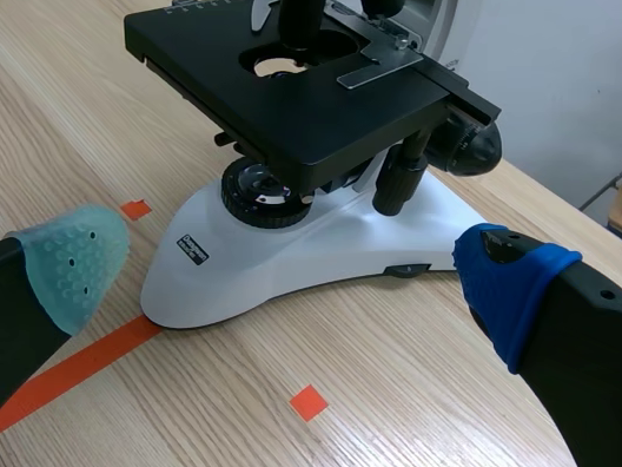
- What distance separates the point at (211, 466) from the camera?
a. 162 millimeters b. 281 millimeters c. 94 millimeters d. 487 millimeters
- b
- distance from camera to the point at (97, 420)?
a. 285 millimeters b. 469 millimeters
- a
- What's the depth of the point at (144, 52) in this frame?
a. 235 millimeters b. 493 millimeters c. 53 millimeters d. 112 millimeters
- a
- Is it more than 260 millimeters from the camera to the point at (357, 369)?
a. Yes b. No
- a
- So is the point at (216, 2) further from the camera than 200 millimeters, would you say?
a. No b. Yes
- b
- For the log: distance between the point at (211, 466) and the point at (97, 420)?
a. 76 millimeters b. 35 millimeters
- a
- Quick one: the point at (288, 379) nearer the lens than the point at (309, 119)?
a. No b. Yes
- a
